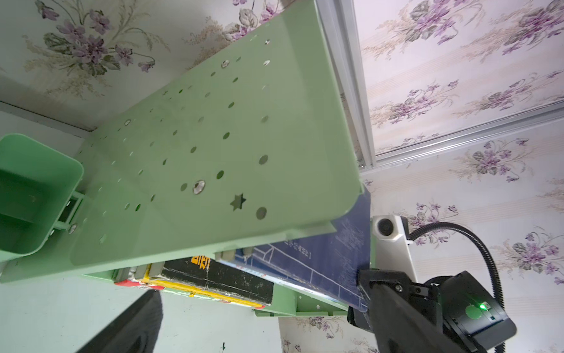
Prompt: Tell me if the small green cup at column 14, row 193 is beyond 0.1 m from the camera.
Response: yes

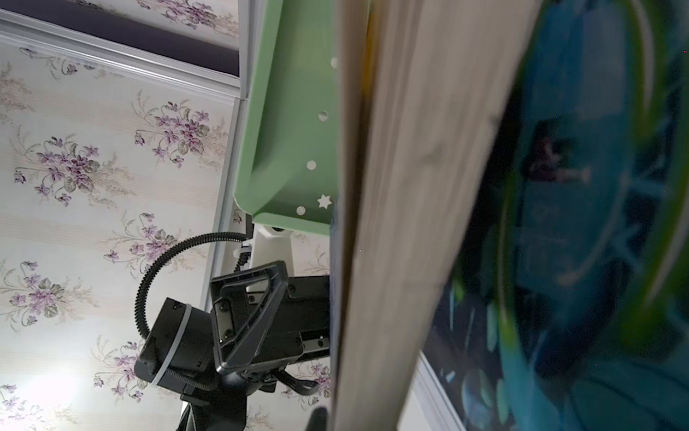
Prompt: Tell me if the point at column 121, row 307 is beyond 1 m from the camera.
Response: no

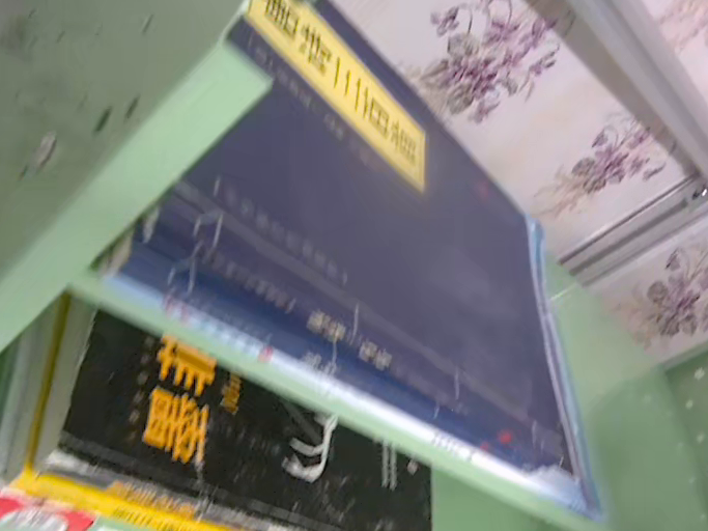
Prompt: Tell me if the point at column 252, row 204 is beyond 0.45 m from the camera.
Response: no

